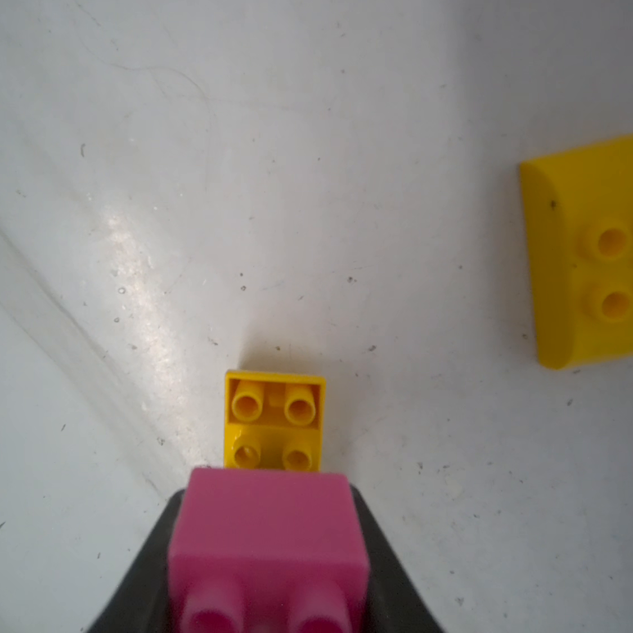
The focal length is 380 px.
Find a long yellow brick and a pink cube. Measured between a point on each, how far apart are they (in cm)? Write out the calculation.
Long yellow brick: pixel (275, 421), depth ≈ 12.2 cm
Pink cube: pixel (264, 520), depth ≈ 6.7 cm
Offset across the image ≈ 0.4 cm
Depth offset = 12.2 - 6.7 = 5.5 cm
Straight-line distance = √(offset across the image² + depth offset²) = √(0.4² + 5.5²) = 5.5 cm
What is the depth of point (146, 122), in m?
0.122
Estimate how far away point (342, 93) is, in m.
0.116
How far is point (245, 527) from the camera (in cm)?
6.6
